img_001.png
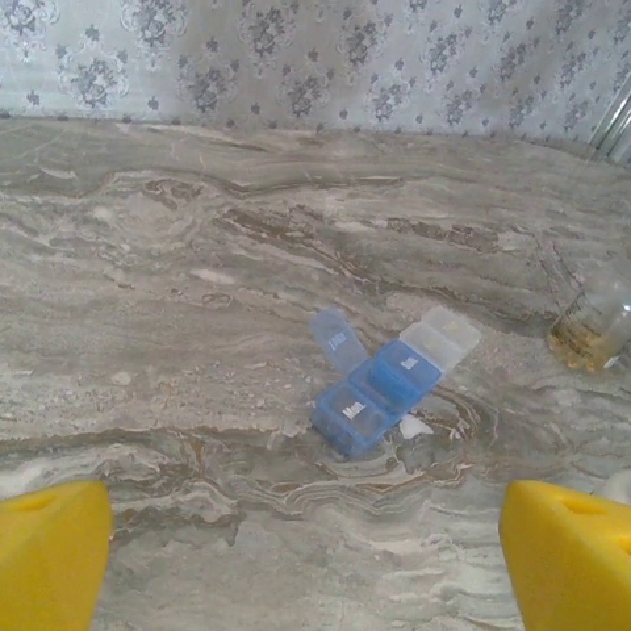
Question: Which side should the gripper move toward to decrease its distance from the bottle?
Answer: right

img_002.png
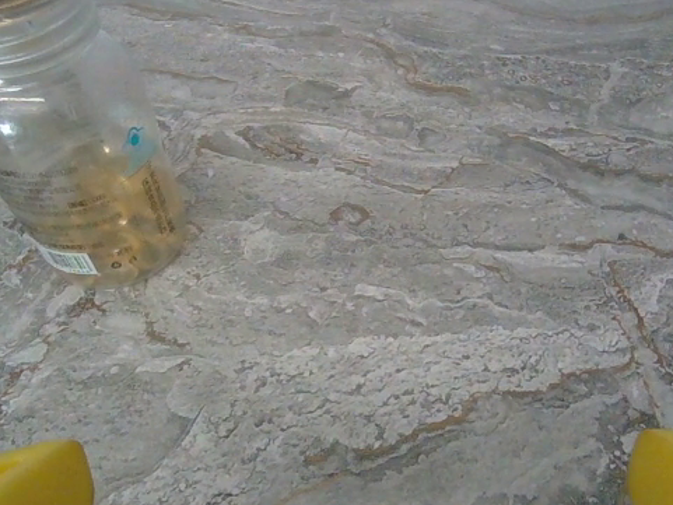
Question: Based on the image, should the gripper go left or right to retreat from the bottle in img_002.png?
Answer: right

